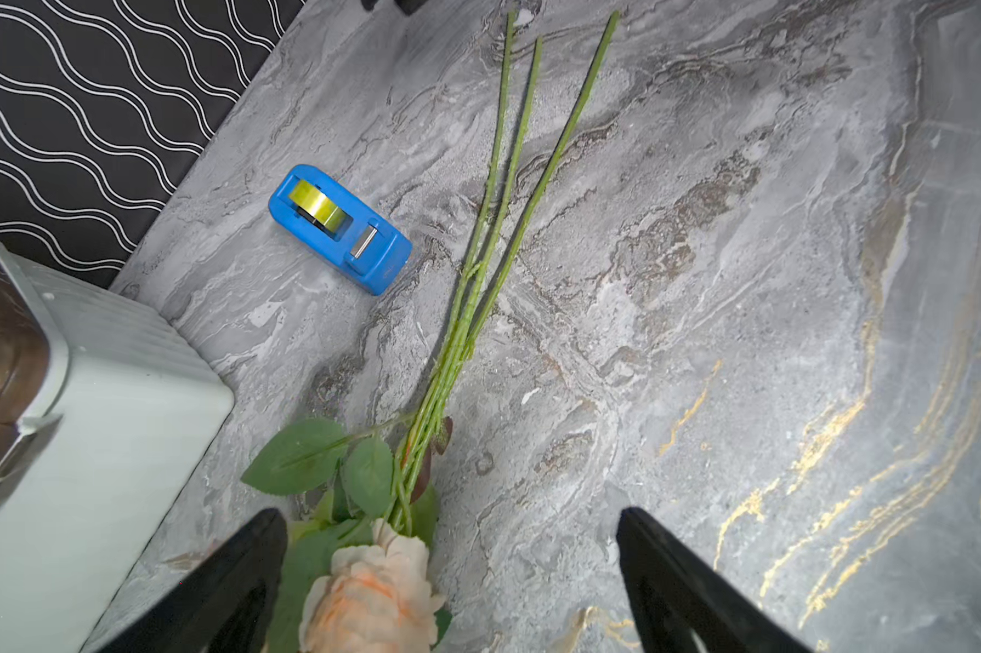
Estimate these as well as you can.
You're trying to reach the blue dispenser @ (338, 226). Move left or right?
=> Measured against the claw, the blue dispenser @ (338, 226) lies left.
How far must the jaws travel forward to reach the level of the blue dispenser @ (338, 226)?
=> Projected onto the approach axis, the distance from the fingertips to the blue dispenser @ (338, 226) comes to 21.2 centimeters.
